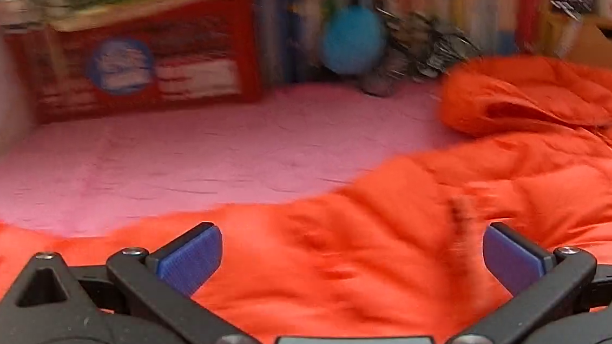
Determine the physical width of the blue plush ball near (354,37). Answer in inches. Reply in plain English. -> To grasp the blue plush ball near (354,37), the gripper must open about 2.8 in.
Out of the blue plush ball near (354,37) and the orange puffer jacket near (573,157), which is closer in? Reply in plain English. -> The nearer to the camera, of the blue plush ball near (354,37) and the orange puffer jacket near (573,157), is the orange puffer jacket.
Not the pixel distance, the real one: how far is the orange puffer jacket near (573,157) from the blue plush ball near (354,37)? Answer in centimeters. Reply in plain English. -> As the crow flies, the orange puffer jacket near (573,157) to the blue plush ball near (354,37) is 26.9 cm.
